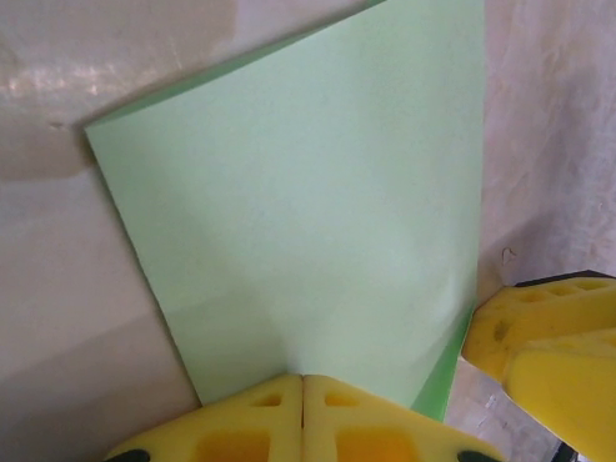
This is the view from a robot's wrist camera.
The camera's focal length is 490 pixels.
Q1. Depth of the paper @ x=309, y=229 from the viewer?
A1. 8.7 centimetres.

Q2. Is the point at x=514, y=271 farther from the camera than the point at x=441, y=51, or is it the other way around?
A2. The point at x=514, y=271.

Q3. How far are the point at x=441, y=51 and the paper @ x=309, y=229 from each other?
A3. 5.2 centimetres.

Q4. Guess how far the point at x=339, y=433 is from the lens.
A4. 7.1 centimetres.

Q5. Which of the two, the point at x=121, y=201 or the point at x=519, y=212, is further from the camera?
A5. The point at x=519, y=212.

